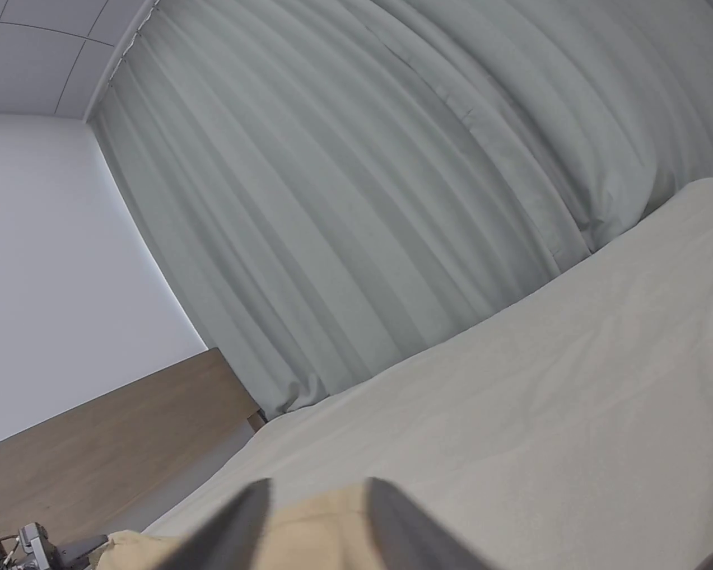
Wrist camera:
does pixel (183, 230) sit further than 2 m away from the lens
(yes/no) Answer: no
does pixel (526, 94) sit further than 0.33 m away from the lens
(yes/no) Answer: yes
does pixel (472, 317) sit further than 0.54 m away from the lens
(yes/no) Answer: yes
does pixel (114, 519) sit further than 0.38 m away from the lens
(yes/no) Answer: yes
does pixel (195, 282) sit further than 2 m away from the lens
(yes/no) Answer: no
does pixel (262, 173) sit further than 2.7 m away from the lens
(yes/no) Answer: no
